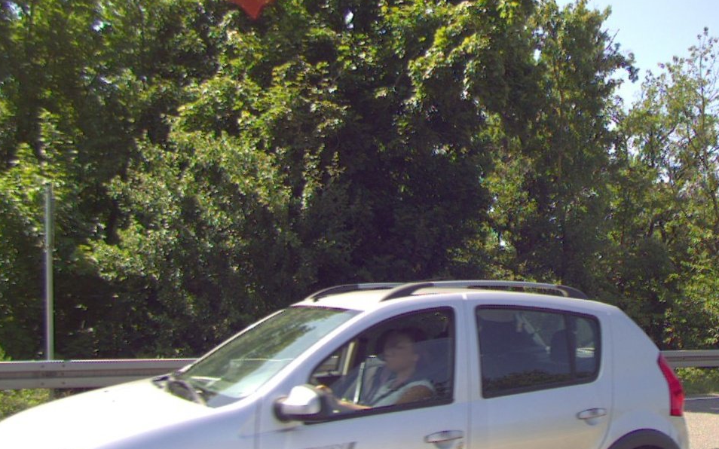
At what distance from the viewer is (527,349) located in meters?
3.78

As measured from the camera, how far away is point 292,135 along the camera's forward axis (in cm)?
1404

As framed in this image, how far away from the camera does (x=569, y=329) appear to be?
4408 mm

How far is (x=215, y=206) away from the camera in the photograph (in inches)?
539

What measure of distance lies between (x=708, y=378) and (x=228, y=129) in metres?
12.4

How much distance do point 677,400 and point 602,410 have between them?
0.58 m

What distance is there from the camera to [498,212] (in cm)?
2706

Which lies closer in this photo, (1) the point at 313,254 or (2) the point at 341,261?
(1) the point at 313,254

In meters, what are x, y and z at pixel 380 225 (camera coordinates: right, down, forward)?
(0.52, 0.03, 16.88)

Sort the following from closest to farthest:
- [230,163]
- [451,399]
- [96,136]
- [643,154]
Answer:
[451,399]
[230,163]
[96,136]
[643,154]

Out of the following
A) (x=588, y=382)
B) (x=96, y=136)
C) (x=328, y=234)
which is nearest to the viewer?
(x=588, y=382)

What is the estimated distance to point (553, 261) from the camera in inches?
686

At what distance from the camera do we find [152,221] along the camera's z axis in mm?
15555

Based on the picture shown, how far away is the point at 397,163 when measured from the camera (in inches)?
644

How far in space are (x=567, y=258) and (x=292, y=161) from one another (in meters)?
6.73

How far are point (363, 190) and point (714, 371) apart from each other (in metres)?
11.5

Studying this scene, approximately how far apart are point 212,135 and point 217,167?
2.59 feet

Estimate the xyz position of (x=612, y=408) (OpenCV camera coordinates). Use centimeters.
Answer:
(137, 95, 383)

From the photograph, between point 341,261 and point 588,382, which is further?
point 341,261

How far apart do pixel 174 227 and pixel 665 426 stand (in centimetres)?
1203

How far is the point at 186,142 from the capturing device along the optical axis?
1441cm

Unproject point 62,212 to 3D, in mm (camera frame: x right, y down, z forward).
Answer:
(-5484, -167, 14673)

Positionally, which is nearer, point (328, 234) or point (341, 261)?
point (328, 234)
